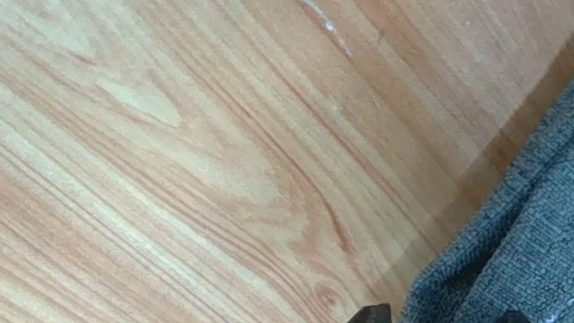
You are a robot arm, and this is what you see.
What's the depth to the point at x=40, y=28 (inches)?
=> about 6.0 inches
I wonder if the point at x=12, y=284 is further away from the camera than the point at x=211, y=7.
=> yes
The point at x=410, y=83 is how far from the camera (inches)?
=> about 6.1 inches
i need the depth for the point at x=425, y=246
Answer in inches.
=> about 6.6 inches
